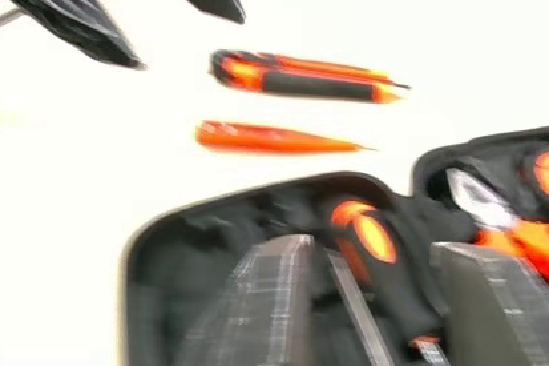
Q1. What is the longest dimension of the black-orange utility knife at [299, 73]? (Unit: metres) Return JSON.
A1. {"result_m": 0.144}

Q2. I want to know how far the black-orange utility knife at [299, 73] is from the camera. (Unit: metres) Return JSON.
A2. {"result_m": 0.373}

